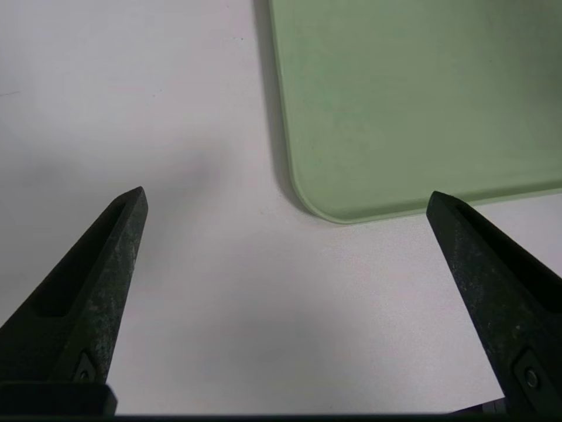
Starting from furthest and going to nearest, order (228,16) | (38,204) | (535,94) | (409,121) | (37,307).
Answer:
(535,94)
(409,121)
(228,16)
(38,204)
(37,307)

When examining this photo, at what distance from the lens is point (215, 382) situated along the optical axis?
8.64 inches

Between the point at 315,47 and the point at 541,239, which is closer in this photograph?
the point at 315,47

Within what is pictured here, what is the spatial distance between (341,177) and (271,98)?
0.07 meters

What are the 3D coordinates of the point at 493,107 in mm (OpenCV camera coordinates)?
(147, -72, 271)

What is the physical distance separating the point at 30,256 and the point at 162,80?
121mm

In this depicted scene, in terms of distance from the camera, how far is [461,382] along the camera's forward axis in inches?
10.45

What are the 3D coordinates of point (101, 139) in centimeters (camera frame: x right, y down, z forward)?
(-9.9, -4.0, 20.2)

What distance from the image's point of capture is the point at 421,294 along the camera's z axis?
0.26 metres

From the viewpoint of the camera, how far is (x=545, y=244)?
0.28m

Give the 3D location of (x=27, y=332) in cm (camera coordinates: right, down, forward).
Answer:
(-4.7, 2.3, 6.7)

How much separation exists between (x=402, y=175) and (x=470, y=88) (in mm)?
81

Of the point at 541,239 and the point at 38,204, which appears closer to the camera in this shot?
the point at 38,204

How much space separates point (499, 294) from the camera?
89mm

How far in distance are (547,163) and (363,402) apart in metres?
0.21

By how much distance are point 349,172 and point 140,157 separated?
4.97 inches

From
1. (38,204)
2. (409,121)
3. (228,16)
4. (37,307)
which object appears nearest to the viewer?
(37,307)

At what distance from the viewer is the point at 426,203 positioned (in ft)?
0.84

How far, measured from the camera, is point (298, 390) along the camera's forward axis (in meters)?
0.23

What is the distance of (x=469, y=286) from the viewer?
10.2cm

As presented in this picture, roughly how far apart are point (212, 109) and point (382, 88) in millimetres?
111

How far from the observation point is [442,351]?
0.26m

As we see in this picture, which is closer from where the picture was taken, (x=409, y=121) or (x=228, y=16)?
(x=228, y=16)
